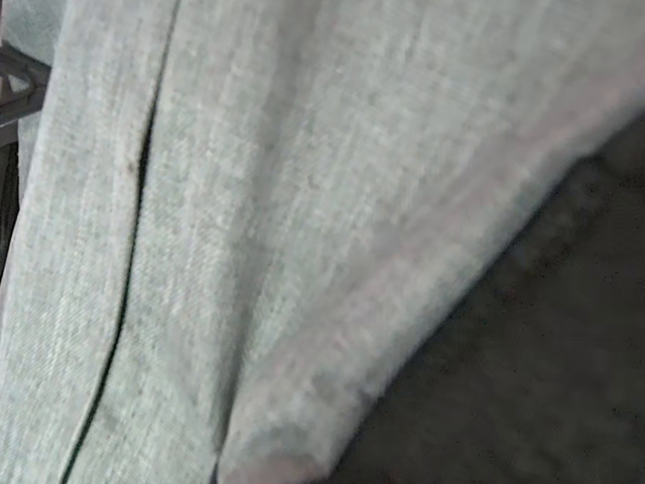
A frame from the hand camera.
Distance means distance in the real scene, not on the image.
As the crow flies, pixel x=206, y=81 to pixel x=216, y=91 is 0.3 centimeters.
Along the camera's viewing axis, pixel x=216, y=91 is 8.6 centimeters out.
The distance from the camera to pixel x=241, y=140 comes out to 8.5 centimeters.
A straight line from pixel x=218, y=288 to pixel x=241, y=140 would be 2.6 centimeters long.
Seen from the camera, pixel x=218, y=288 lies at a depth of 9.3 centimeters.
